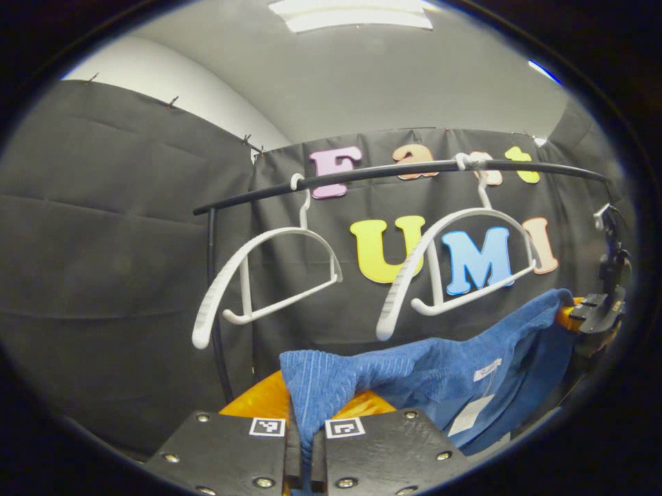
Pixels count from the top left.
- the black upright post at pixel (x=210, y=257) distance from the black rail at pixel (x=389, y=172) (millimetres): 389
- the black upright post at pixel (x=210, y=257) depth (from camera) (millimetres): 413
- the black rail at pixel (x=389, y=172) depth (from camera) (millimetres): 305
- distance from camera to the spot at pixel (x=214, y=153) (millimetres): 1030
- the spot at pixel (x=301, y=161) distance from lens (millimetres): 1238
- camera depth of the spot at pixel (x=204, y=252) (millimetres): 909
